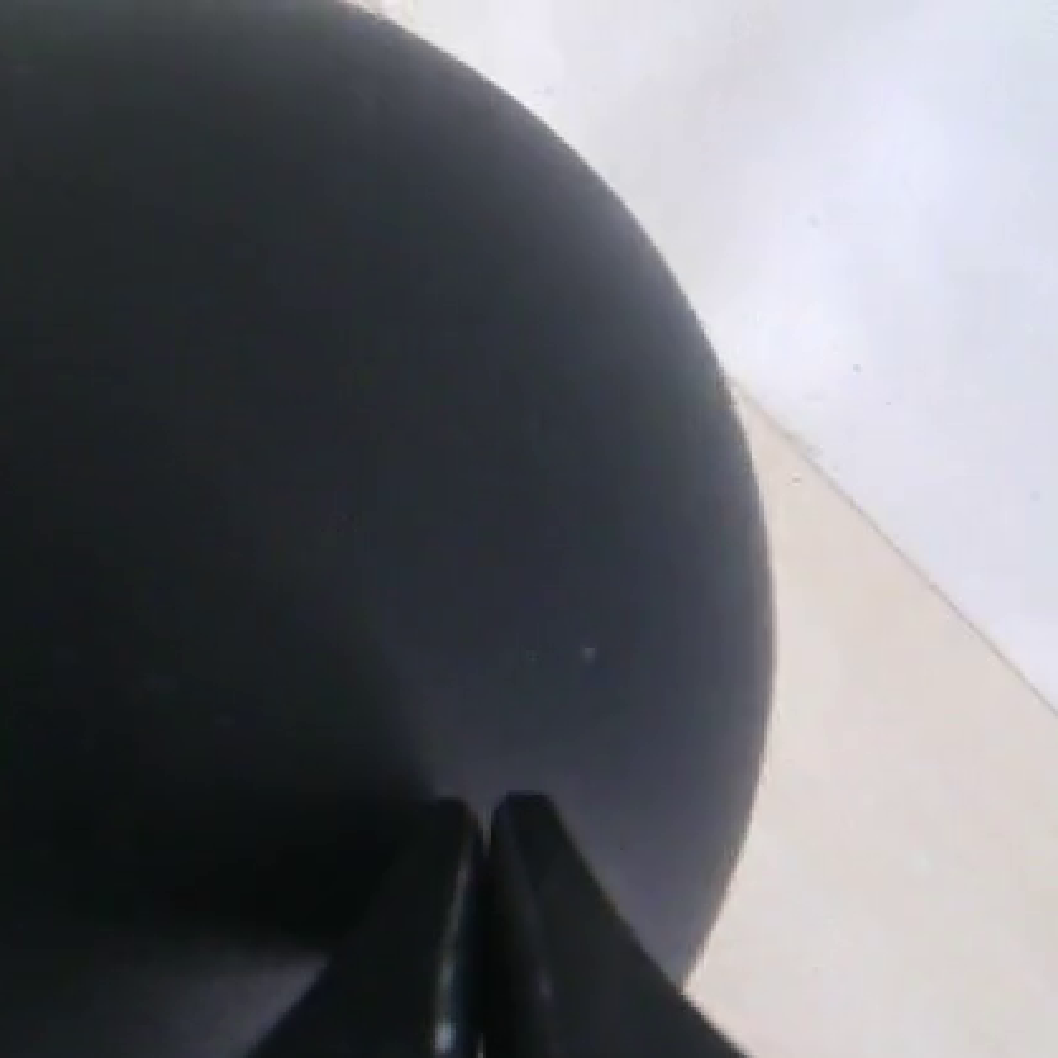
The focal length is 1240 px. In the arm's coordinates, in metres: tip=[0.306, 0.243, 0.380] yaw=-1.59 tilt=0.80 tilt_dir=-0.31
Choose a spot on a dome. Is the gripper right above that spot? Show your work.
Dome: pixel (145, 456)
Where the gripper would land: (167, 1030)
Offset right in the picture ≈ -0.037 m
Offset up in the picture ≈ 0.032 m
Picture right, in the arm's axes = (cos(yaw), sin(yaw)) = (cos(-1.59), sin(-1.59)) = (-0.019, -1.000)
Picture up, in the arm's axes = (-sin(yaw), cos(yaw)) = (1.000, -0.019)
Move = offset right · picture right + offset up · picture up = -0.037 · (-0.019, -1.000) + 0.032 · (1.000, -0.019) = (0.033, 0.036) m
Goal = tip + move = (0.306, 0.243) + (0.033, 0.036) = (0.339, 0.279) m
Length of the move = √(0.033² + 0.036²) = 0.049 m
Lined up (within 0.02 m)? 0.049 ≥ 0.02, so no
